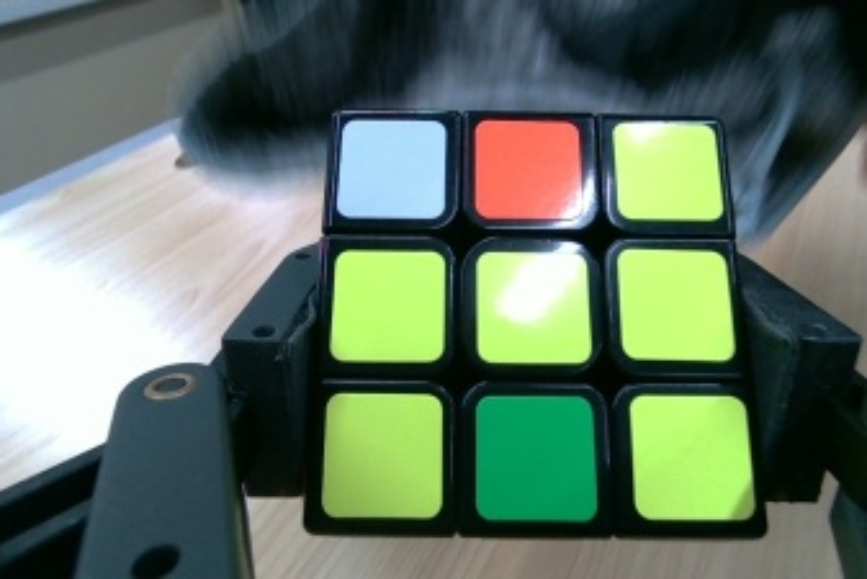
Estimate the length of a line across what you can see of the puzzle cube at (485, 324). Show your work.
Actual size ≈ 5.6 cm
Edges: (320, 324), (739, 324)
Size in pixels = 739 - 320 = 419 px
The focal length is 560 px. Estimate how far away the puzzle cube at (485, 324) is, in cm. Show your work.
Distance = focal length · actual size / size in pixels = 560 · 5.6 / 419 = 7.5 cm
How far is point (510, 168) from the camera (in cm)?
7.9
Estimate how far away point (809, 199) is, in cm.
29.5
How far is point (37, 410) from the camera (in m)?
0.24
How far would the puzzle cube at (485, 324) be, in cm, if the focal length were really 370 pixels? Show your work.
Distance = focal length · actual size / size in pixels = 370 · 5.6 / 419 = 4.9 cm
